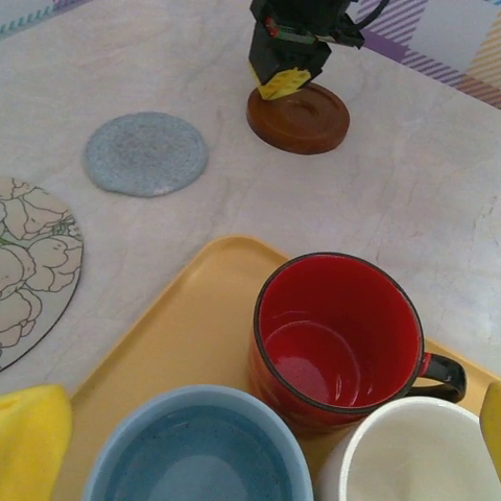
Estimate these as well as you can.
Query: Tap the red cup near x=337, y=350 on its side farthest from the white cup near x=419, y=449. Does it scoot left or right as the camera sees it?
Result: right
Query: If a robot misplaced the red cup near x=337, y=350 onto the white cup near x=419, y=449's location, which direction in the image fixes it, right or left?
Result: left
